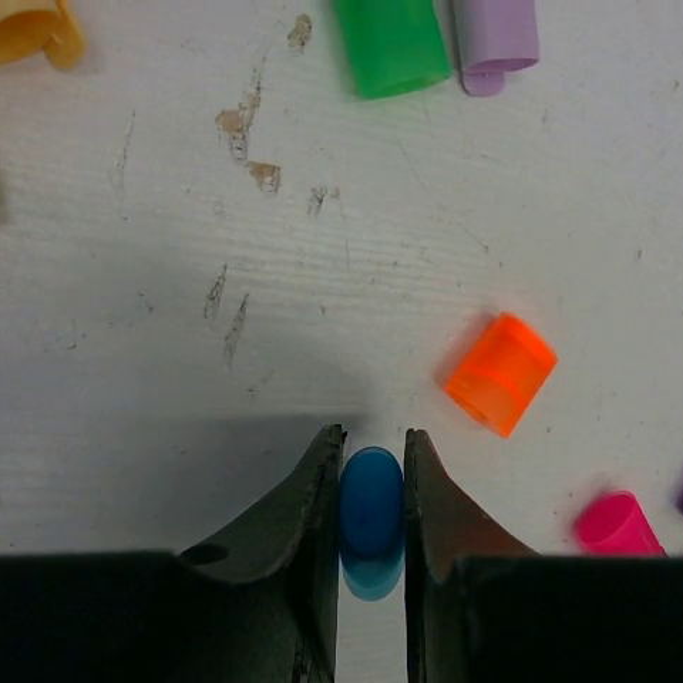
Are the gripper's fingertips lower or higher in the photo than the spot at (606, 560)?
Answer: Higher.
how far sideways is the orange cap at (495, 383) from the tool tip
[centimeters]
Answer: Right 3.2 cm.
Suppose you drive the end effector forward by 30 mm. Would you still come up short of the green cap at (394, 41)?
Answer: Yes.
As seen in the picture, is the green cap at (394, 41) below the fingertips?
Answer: No.
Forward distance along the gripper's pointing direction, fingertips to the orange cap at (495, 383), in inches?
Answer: 0.8 in.
